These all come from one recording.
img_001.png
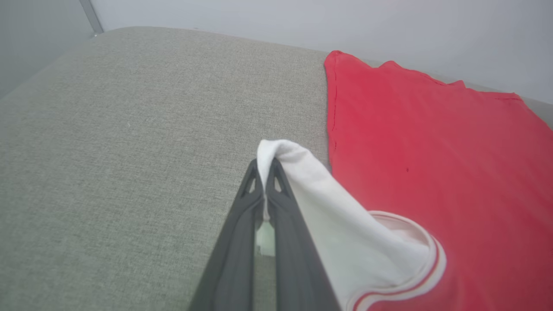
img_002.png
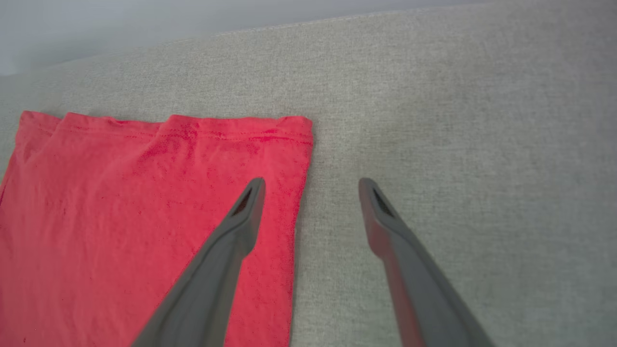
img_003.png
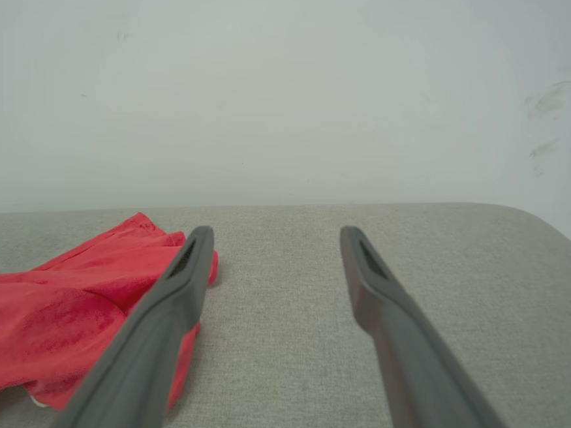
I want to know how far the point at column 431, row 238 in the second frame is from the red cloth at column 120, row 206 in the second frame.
24.0cm.

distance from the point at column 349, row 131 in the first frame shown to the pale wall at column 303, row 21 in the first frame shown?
38.1cm.

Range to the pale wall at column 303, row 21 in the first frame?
49.2cm.

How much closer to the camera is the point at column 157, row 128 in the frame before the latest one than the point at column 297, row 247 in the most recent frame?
19.1cm.

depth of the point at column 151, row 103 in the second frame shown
20.7cm.

